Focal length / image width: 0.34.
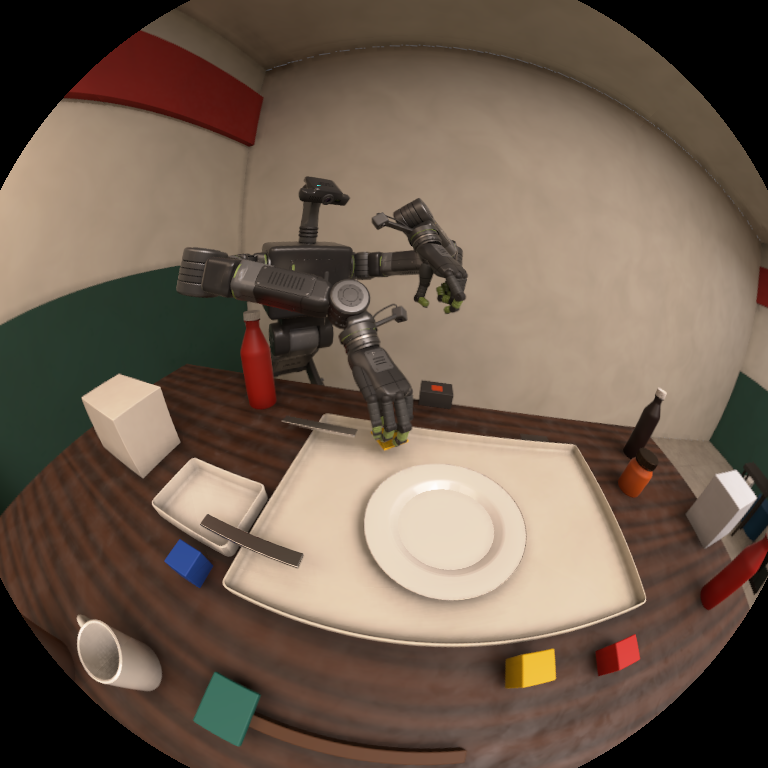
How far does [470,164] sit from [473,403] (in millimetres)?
1703

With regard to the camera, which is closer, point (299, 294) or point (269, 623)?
point (269, 623)

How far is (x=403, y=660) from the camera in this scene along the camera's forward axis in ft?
0.510

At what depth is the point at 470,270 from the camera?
4.859 feet

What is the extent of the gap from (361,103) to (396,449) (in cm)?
212.8

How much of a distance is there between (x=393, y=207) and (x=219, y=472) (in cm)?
166.4

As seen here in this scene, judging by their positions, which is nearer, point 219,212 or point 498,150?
point 498,150

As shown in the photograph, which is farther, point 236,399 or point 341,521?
point 236,399

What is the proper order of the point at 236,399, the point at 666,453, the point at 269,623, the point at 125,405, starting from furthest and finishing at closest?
the point at 666,453 → the point at 236,399 → the point at 125,405 → the point at 269,623

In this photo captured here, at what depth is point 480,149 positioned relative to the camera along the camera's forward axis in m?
1.087

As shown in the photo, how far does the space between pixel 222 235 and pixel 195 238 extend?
269mm

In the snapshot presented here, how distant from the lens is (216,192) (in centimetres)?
116.4

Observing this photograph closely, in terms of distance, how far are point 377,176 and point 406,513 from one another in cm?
179.5

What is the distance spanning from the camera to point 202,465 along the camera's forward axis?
13.69 inches

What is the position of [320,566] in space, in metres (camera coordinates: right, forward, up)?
(-0.077, 0.254, -0.222)

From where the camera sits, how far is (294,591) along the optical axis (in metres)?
0.218

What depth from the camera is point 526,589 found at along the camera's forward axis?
8.61 inches

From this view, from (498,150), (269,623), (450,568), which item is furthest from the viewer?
(498,150)

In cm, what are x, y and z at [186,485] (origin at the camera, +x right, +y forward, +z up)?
(-32.8, 32.0, -16.9)

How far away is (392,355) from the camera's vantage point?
72.19 inches

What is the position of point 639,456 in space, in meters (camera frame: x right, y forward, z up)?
(0.503, 0.318, -0.143)

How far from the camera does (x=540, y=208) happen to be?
1.189 m

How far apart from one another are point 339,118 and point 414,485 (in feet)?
7.037
